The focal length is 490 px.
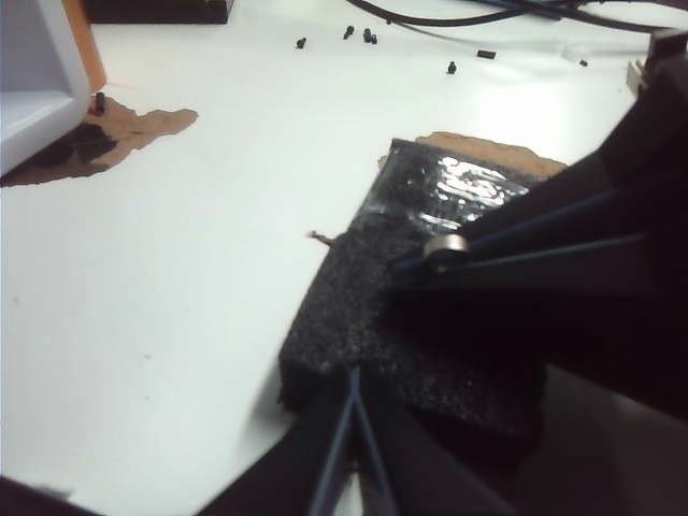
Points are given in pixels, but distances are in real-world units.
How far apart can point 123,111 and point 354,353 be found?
0.212 metres

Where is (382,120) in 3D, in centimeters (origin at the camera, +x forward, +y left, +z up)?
(29.0, -1.7, 8.2)

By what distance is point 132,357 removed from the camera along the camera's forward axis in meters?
0.171

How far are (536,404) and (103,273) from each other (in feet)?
0.535

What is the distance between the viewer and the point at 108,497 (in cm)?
14.0

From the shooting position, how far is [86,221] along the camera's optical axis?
210mm

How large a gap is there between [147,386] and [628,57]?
410 mm

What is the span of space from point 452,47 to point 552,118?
102mm

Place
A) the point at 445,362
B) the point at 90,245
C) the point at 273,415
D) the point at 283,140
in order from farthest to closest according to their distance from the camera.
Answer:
the point at 283,140 > the point at 90,245 > the point at 273,415 > the point at 445,362

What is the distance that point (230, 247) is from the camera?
0.210 metres

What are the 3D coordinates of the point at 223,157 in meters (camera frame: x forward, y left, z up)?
(0.252, 0.067, 0.053)

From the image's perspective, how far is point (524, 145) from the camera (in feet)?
0.935

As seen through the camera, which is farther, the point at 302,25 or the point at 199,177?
the point at 302,25

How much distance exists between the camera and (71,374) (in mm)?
164

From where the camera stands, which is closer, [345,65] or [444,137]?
[444,137]

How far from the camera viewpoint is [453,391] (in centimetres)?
13.0

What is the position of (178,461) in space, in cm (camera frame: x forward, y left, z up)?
(14.8, 5.3, -6.1)

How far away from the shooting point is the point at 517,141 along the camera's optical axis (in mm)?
287

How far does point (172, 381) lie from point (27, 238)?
96 millimetres

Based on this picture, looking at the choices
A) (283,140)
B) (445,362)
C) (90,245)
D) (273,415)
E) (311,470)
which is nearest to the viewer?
(311,470)

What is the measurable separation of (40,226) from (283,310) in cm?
11.1

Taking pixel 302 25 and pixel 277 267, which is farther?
pixel 302 25

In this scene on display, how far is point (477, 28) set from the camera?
390 mm
